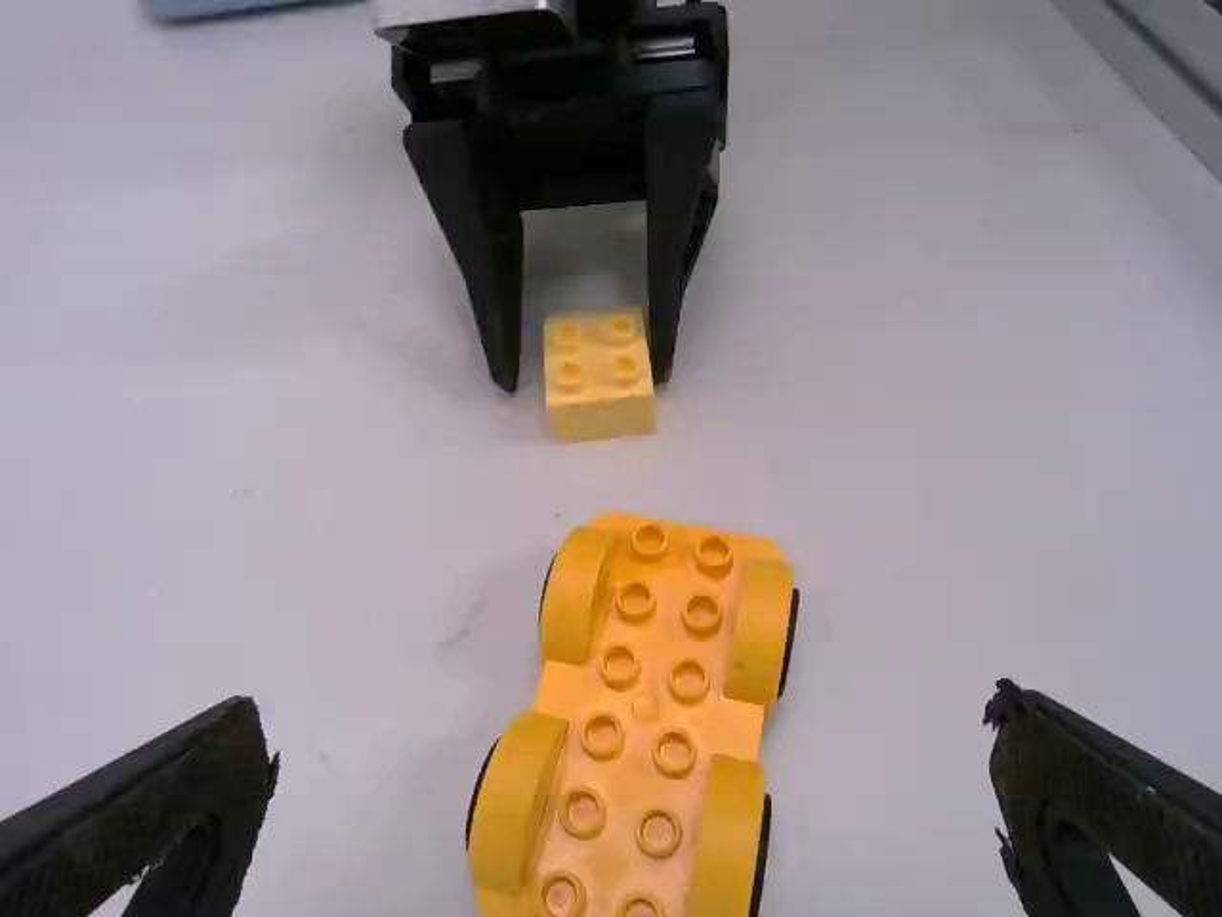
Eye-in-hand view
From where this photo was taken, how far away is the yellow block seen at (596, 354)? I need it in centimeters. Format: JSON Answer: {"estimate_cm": 23}
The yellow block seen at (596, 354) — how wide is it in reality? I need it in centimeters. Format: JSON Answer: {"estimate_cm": 3}
